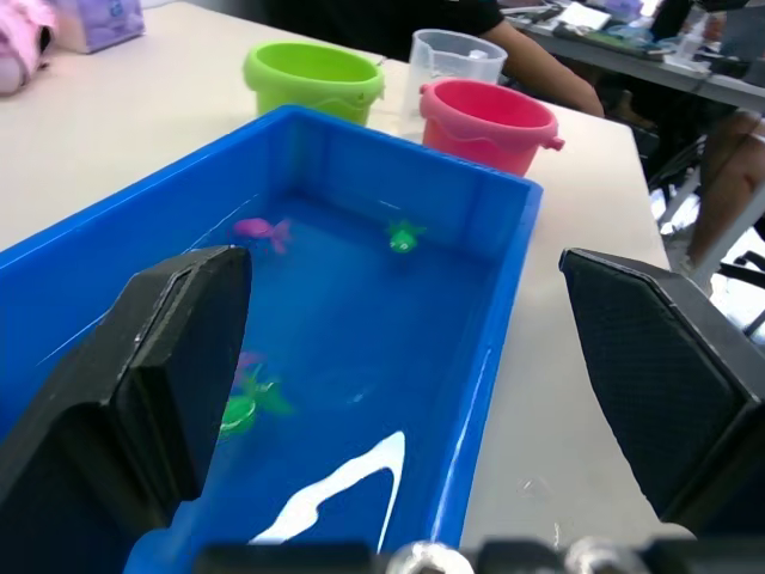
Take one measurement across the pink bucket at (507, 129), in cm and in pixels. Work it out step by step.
True size ≈ 11.5 cm
Opposite edges: (421, 102), (561, 147)
Size in the image = sqrt((561 - 421)^2 + (147 - 102)^2) = 147 px
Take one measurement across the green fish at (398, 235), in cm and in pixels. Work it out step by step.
True size ≈ 2.3 cm
Opposite edges: (388, 231), (416, 242)
Size in the image = sqrt((416 - 388)^2 + (242 - 231)^2) = 30 px
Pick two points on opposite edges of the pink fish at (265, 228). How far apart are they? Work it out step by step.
True size ≈ 3.1 cm
Opposite edges: (247, 219), (288, 240)
Size in the image = sqrt((288 - 247)^2 + (240 - 219)^2) = 46 px
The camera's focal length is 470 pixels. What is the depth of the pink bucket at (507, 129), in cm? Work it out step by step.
Depth = focal length * true size / size in the image = 470 * 11.5 / 147 = 36.8 cm
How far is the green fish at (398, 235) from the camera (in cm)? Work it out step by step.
Depth = focal length * true size / size in the image = 470 * 2.3 / 30 = 36.0 cm
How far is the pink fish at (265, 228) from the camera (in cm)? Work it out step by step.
Depth = focal length * true size / size in the image = 470 * 3.1 / 46 = 31.7 cm
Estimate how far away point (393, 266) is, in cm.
32.3
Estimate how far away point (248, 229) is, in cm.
31.5
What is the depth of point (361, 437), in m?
0.215
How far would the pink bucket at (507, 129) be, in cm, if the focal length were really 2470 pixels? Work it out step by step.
Depth = focal length * true size / size in the image = 2470 * 11.5 / 147 = 193.2 cm
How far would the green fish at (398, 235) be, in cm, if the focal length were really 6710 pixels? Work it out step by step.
Depth = focal length * true size / size in the image = 6710 * 2.3 / 30 = 514.4 cm
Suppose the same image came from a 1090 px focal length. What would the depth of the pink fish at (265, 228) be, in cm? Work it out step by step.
Depth = focal length * true size / size in the image = 1090 * 3.1 / 46 = 73.5 cm
